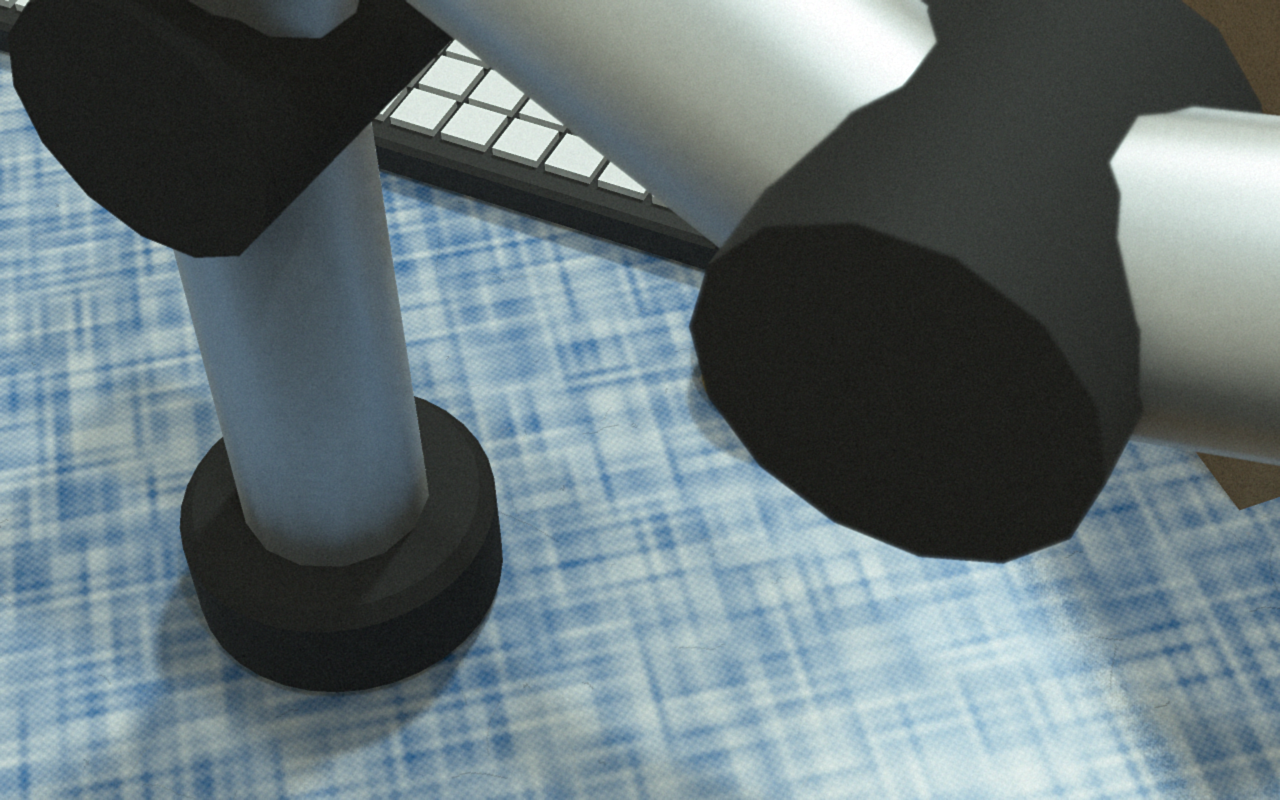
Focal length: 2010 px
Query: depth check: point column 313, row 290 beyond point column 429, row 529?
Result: Nope
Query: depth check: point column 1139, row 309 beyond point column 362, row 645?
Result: Nope
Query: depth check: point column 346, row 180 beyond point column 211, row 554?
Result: Nope
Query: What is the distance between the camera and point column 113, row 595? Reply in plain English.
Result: As far as I can tell, point column 113, row 595 is 0.554m from the camera.
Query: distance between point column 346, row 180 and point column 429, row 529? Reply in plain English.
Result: In the real scene, point column 346, row 180 and point column 429, row 529 are separated by 0.123m, point to point.
